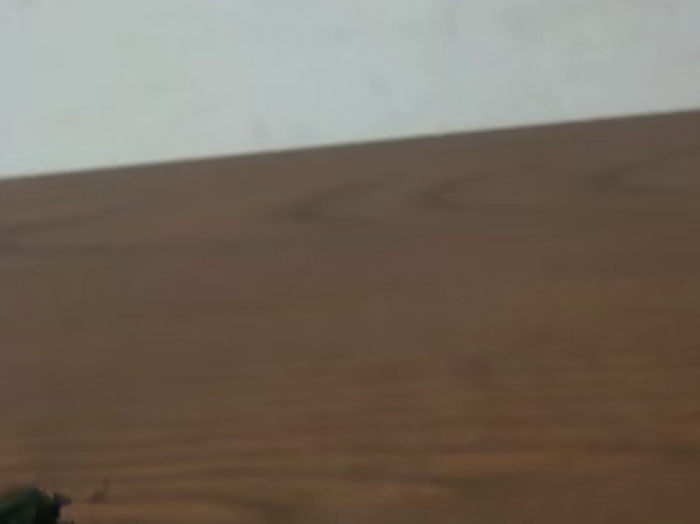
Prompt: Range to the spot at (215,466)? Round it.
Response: about 0.35 m

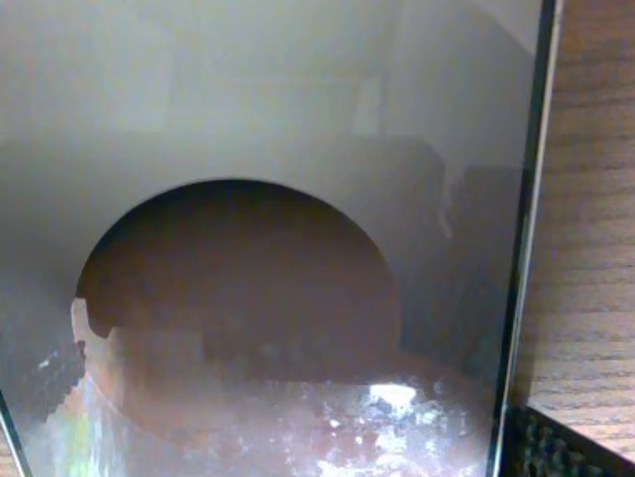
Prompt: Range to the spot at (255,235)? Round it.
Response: about 0.07 m

